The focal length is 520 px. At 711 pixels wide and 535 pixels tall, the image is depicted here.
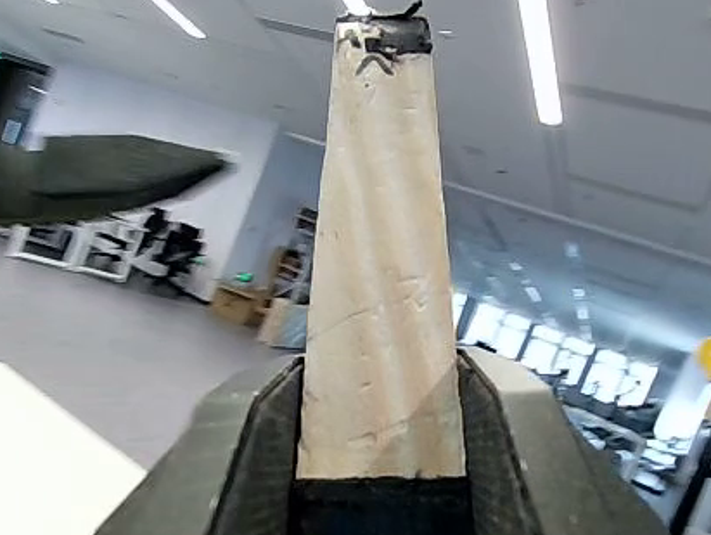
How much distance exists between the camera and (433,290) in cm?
9.9

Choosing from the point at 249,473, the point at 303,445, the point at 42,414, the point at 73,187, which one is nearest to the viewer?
the point at 249,473

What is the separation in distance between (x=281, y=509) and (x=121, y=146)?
0.405ft

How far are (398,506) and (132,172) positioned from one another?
121 millimetres

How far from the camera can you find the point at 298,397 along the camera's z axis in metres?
0.091

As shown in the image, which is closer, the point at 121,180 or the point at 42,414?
the point at 121,180

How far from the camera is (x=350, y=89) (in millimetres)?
117

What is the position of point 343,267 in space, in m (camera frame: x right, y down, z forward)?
(-0.002, 0.000, 0.101)

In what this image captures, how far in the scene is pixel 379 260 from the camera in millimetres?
101

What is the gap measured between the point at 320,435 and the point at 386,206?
0.046 m

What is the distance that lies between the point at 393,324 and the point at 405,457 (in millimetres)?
24

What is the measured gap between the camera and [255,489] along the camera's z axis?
65mm

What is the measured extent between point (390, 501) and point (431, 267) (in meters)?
0.044

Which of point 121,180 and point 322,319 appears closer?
point 322,319

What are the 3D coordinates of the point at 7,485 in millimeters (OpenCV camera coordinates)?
(-343, 214, 499)

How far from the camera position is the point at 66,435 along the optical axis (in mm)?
646

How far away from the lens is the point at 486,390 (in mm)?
75

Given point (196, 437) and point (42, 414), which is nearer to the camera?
point (196, 437)

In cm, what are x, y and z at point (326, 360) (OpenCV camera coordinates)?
(-0.5, 1.7, 9.3)

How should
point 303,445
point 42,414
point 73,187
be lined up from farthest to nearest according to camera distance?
point 42,414 > point 73,187 > point 303,445

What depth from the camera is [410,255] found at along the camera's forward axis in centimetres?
10.2

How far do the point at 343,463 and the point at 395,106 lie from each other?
0.073m

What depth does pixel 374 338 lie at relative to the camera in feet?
0.309
